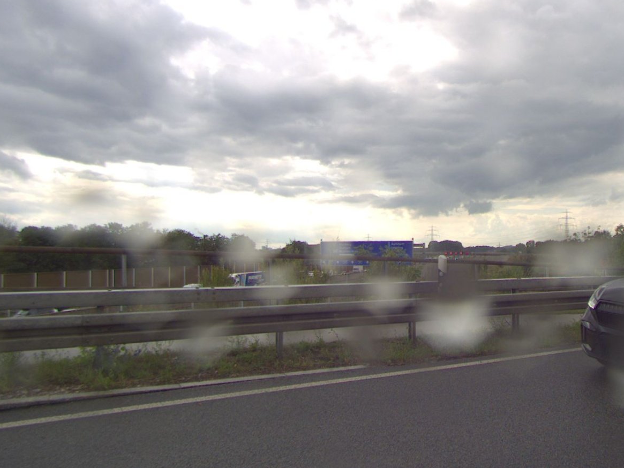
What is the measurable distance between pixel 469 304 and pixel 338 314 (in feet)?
6.94

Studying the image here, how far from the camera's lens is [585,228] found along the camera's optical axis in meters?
57.8

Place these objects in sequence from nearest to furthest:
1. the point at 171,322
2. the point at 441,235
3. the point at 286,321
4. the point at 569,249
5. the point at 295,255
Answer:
the point at 171,322, the point at 286,321, the point at 441,235, the point at 295,255, the point at 569,249

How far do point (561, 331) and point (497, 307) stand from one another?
1.57 meters

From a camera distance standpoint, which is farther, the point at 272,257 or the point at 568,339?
the point at 272,257

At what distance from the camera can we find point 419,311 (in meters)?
7.21

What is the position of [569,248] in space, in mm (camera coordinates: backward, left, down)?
(-58728, -30237, 1583)

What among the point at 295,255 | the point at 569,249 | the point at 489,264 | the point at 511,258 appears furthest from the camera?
the point at 569,249

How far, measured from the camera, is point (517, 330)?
807cm

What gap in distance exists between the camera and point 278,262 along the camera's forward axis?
1156 centimetres

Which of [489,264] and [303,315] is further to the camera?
[489,264]

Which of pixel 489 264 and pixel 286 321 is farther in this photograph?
pixel 489 264

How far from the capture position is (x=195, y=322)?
6.18m

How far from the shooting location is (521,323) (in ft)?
28.3

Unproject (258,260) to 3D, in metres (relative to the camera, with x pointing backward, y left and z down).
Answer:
(-11.48, 1.10, 0.54)

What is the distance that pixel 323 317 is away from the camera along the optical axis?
6642 mm

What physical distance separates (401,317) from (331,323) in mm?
1028

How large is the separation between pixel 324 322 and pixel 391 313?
3.16ft

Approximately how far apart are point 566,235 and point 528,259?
51.0 metres

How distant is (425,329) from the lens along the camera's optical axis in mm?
8058

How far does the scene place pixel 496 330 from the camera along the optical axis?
8125mm

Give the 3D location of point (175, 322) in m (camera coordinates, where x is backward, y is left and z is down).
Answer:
(-6.03, 1.47, 0.92)

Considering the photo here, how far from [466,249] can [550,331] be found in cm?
443
